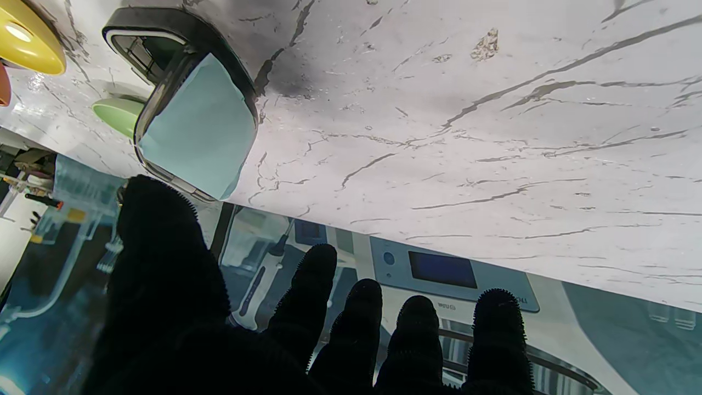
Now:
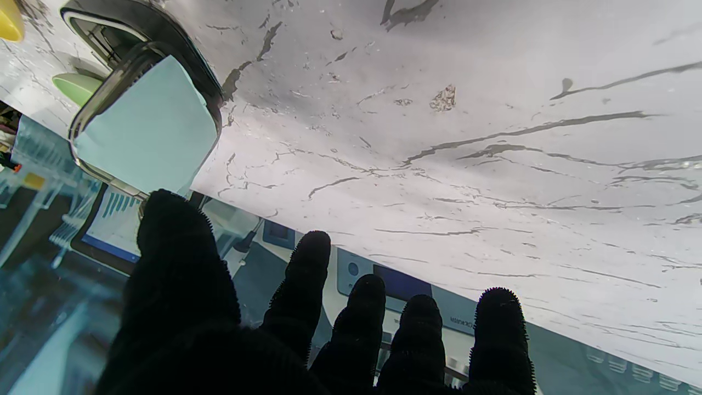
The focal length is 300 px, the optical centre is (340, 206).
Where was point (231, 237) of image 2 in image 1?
[265, 243]
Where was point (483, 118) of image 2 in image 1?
[529, 58]
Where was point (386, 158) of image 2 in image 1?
[424, 125]
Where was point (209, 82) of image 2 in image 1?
[243, 78]
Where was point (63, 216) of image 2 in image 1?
[106, 244]
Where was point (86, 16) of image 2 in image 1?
[127, 31]
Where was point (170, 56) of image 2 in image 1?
[209, 54]
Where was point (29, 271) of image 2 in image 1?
[84, 300]
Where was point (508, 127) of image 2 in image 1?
[556, 63]
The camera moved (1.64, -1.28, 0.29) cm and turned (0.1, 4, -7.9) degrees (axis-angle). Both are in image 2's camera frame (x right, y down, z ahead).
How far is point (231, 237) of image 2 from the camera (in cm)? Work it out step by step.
Same point in image 1: (265, 243)
Lens distortion: small
Corrected for the turn = (265, 243) rotated by (-0.1, -4, 7.9) degrees = (238, 232)
Disparity in x = 238 - 231 = 7 px, too small to triangulate
Depth by eye ≈ 76.4 cm
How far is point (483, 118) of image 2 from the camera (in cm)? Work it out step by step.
Same point in image 1: (529, 58)
Lens distortion: small
Corrected for the turn = (529, 58) rotated by (-0.1, -4, 7.9) degrees = (518, 90)
Disparity in x = 518 - 483 = 35 px
Pixels from centre = 518 - 340 = 178 px
Depth = (focal length × move right - pixels from centre × move ahead) / disparity = (300 × 1.64 - 178 × 0.29) / 35 = (492 - 51.62) / 35 = 440.38 / 35 = 12.6 cm
